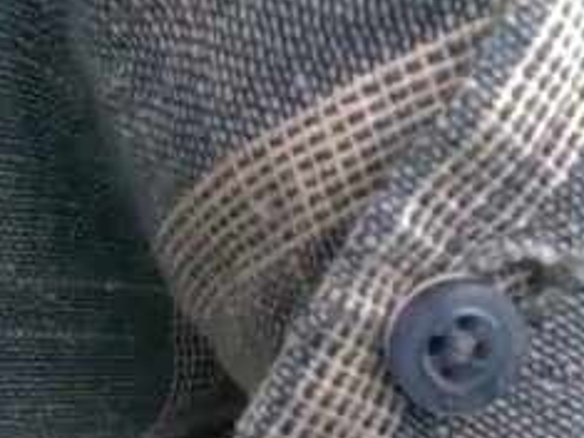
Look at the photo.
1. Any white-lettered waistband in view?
no
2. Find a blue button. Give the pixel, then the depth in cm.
[458, 342], 6.4 cm
